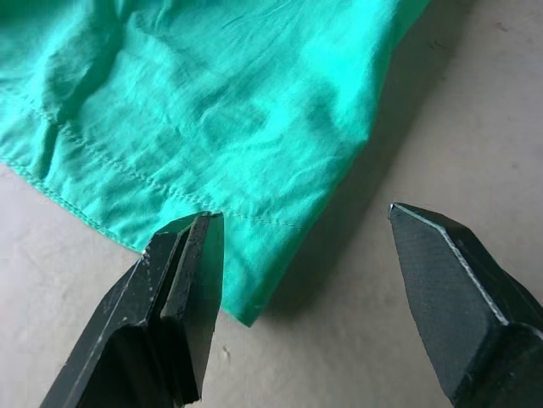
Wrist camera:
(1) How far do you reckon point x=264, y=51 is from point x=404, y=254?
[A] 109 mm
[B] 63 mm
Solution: A
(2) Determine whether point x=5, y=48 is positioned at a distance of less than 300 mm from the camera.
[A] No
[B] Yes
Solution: B
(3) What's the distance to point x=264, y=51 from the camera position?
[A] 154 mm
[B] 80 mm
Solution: A
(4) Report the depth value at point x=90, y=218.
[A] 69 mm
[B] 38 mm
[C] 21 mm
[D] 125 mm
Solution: D
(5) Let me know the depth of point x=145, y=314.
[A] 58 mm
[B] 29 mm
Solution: A
